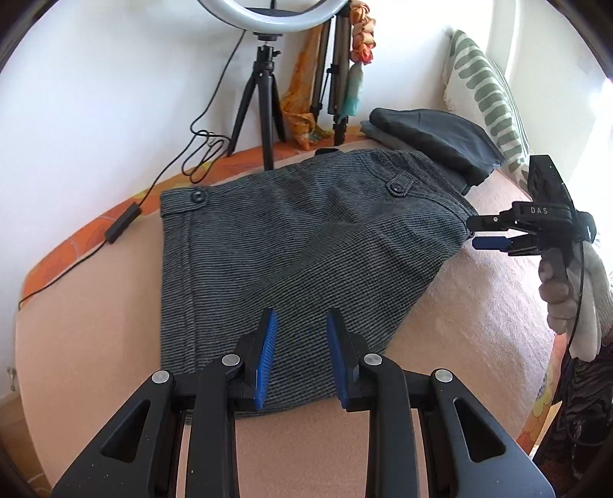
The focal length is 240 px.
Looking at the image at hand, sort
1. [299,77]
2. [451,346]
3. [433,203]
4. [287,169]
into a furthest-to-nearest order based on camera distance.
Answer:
[299,77] > [287,169] > [433,203] > [451,346]

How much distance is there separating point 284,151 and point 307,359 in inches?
14.17

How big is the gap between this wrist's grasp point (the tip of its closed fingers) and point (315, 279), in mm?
59

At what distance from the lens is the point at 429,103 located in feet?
1.998

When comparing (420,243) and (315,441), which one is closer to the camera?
(315,441)

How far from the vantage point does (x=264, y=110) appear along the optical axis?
11.54 inches

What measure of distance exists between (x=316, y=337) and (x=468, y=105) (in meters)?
0.820

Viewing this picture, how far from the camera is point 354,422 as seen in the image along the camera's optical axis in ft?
0.479

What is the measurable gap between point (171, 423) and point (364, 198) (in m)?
0.294

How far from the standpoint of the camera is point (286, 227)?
24.6 centimetres

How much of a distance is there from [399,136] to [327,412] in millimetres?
456

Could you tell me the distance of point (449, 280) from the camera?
0.235 meters

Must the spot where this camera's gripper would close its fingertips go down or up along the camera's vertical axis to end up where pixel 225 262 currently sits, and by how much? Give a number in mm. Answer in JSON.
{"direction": "up", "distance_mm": 26}

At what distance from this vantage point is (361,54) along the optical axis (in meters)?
0.265

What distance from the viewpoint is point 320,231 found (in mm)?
238

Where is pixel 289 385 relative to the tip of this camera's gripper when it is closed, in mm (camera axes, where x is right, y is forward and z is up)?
(-8, 15, -57)

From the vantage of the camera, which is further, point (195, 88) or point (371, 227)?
point (195, 88)

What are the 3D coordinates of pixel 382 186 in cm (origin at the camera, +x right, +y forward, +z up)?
(11.3, 30.8, 9.4)

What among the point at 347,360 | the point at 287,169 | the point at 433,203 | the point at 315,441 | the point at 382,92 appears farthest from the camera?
the point at 382,92

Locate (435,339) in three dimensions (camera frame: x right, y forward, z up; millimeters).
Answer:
(128, 190, -83)

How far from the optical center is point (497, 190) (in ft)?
1.319

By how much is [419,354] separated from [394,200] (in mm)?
194

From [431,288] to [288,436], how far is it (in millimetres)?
203

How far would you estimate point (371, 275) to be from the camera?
0.186 m

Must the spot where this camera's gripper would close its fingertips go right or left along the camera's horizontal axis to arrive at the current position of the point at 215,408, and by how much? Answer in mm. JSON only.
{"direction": "left", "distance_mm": 24}

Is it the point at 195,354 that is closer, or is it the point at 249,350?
the point at 249,350

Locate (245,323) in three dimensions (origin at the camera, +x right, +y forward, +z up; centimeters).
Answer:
(-4.3, 17.2, -5.4)
